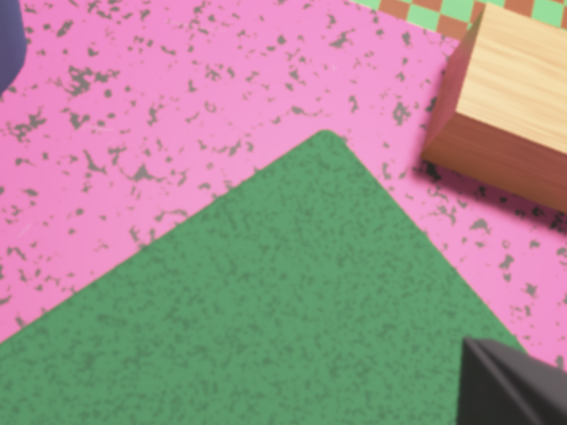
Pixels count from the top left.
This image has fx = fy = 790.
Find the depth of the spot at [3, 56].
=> The camera is 191 mm from the spot at [3, 56].
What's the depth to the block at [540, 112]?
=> 202 mm, roughly.
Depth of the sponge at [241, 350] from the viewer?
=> Depth: 149 mm.
